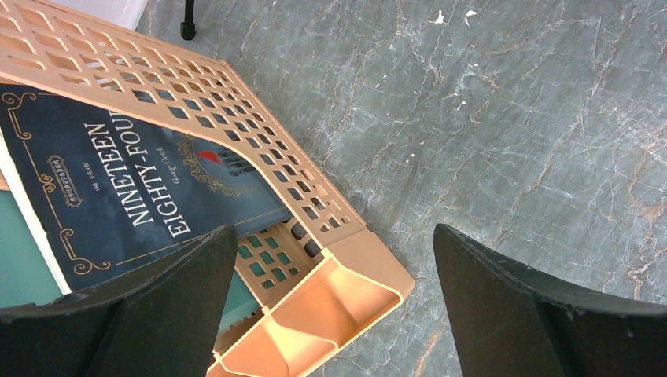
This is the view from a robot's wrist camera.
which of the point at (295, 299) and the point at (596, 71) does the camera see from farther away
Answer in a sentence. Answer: The point at (295, 299) is the farther one.
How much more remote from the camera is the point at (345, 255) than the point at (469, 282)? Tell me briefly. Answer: by 15.2 centimeters
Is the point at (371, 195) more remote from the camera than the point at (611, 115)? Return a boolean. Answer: true
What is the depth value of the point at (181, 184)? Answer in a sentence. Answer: I'd say 26.1 centimeters.
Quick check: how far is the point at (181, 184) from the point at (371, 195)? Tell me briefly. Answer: About 16.7 centimeters apart.
